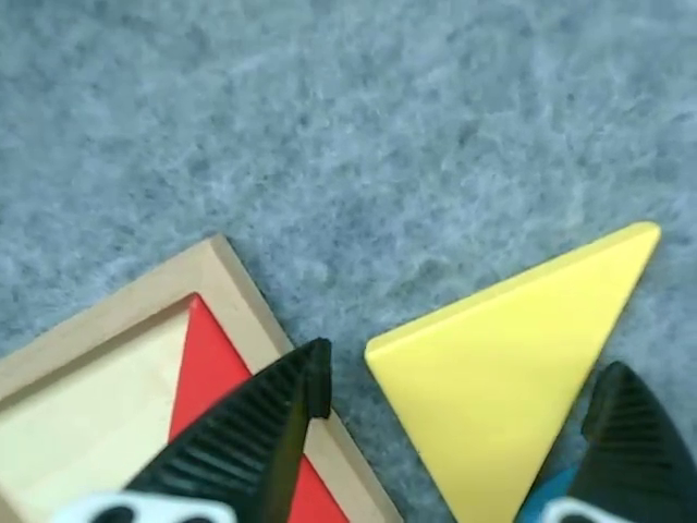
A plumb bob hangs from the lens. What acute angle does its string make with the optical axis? 19 deg
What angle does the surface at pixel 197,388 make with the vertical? 88 deg
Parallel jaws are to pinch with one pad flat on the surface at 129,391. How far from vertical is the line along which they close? 1 deg
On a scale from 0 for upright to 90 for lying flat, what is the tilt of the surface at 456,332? 88 deg
